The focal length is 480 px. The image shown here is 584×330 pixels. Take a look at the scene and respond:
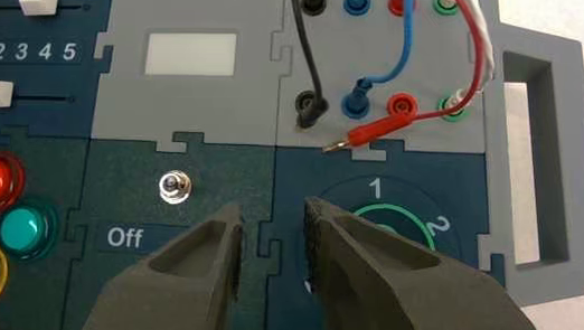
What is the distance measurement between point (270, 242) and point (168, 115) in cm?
8.4

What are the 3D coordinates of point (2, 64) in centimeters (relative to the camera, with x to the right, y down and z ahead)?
(-16.6, -5.7, 25.4)

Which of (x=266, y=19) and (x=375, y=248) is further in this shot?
(x=266, y=19)

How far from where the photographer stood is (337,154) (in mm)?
237

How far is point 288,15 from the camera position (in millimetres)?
251

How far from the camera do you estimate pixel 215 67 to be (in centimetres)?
24.8

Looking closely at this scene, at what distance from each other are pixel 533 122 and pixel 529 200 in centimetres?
7.4

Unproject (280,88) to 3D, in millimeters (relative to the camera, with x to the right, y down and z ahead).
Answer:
(-6, -39, 244)

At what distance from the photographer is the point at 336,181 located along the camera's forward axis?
235mm

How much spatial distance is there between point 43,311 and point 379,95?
0.650ft

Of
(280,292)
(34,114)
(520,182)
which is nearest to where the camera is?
(280,292)

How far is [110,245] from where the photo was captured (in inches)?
9.19

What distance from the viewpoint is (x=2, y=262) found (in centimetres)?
23.2

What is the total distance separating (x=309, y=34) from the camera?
0.248 meters

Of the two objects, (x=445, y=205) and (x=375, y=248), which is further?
(x=445, y=205)

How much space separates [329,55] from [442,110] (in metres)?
0.062

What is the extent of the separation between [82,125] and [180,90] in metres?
0.057

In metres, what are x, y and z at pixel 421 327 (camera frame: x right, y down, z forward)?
(0.019, 0.024, 0.076)

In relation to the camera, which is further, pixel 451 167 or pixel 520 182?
pixel 520 182

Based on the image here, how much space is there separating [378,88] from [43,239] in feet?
0.604

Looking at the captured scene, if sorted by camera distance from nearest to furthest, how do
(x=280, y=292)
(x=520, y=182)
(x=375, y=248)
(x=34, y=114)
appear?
(x=375, y=248) < (x=280, y=292) < (x=34, y=114) < (x=520, y=182)

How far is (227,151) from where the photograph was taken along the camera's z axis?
24.0 cm

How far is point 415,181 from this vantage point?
0.764 feet
